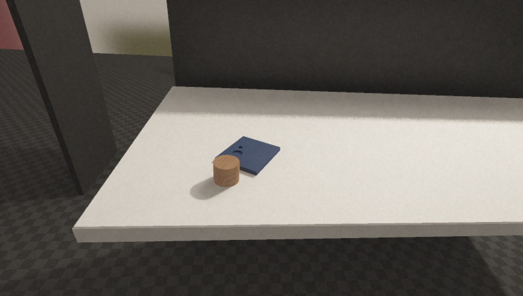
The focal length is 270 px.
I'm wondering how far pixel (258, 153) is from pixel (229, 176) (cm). Around 10.7cm.
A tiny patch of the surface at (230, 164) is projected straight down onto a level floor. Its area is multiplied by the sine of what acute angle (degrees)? Around 90°.
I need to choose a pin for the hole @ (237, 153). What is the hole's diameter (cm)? Around 2.0cm.
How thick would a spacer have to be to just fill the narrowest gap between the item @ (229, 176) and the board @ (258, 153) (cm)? Around 1.4cm.
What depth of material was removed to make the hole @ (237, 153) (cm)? Around 0.4cm.
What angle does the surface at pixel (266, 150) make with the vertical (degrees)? Around 90°.
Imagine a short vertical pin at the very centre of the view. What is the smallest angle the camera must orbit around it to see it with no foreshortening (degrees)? Around 30°.
